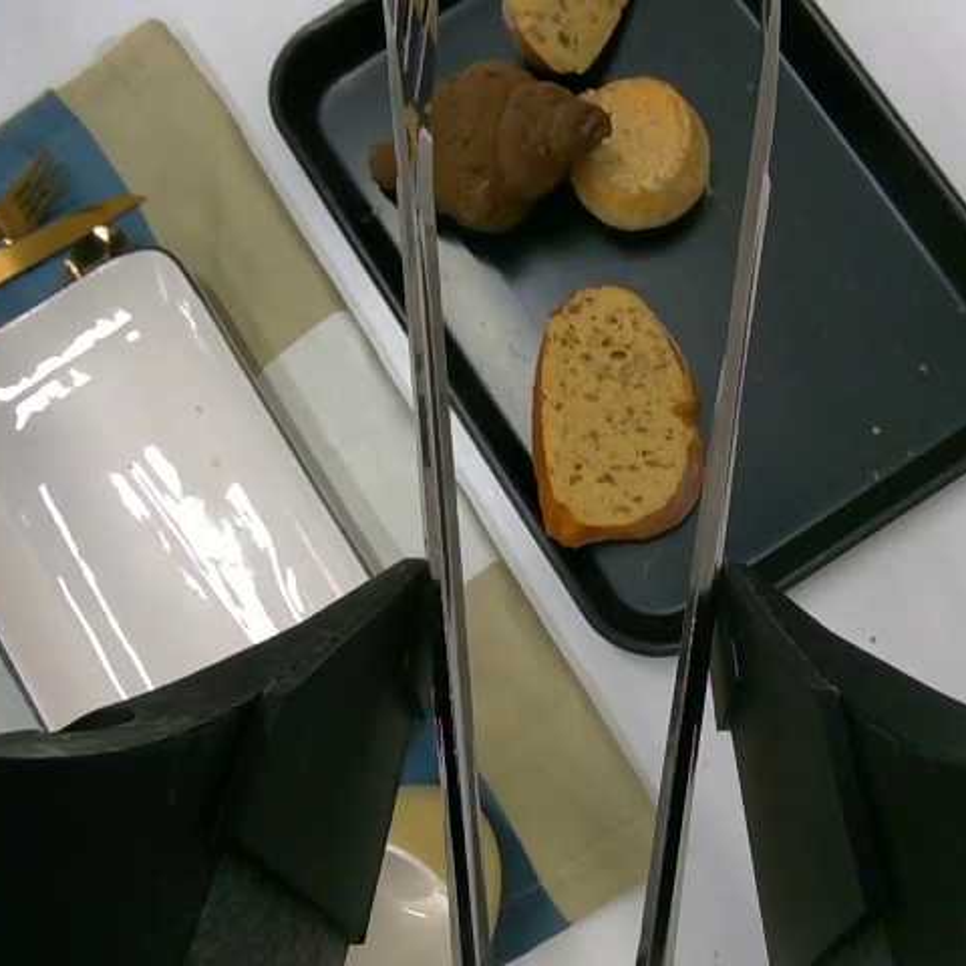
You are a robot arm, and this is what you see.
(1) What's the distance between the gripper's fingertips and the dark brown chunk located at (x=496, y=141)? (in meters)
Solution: ~0.243 meters
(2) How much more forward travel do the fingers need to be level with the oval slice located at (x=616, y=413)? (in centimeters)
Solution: ~15.8 centimeters
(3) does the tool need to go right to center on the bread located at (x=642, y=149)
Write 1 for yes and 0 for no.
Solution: 1
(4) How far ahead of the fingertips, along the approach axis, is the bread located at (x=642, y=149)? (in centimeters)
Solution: ~24.5 centimeters
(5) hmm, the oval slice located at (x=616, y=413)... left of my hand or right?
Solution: right
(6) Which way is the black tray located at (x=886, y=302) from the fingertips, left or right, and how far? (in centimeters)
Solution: right: 13.7 centimeters
